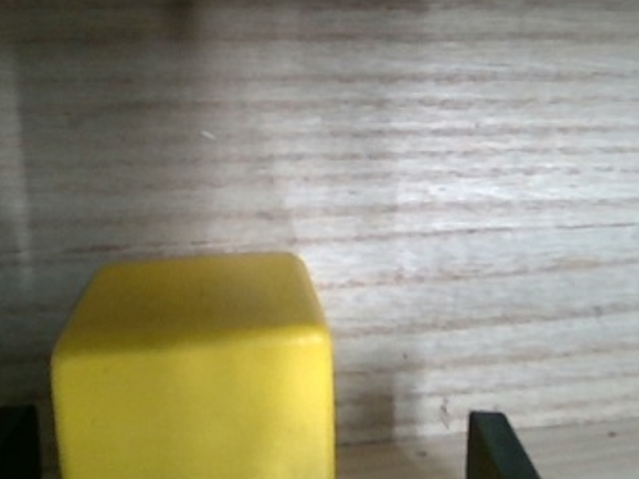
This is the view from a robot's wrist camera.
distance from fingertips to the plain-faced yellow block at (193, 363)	4.4 centimetres
